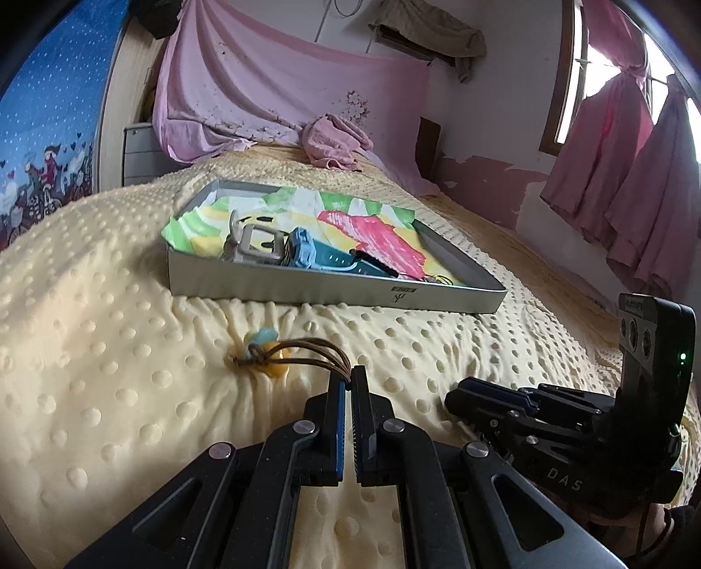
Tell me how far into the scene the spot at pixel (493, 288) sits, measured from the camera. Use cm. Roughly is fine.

30 cm

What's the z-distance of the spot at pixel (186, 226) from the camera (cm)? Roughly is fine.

21 cm

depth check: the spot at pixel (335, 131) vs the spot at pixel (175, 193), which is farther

the spot at pixel (335, 131)

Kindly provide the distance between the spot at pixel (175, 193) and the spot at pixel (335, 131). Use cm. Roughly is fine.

111 cm

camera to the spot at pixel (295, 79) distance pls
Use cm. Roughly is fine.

114 cm

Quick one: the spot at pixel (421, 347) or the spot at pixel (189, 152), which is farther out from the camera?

the spot at pixel (189, 152)

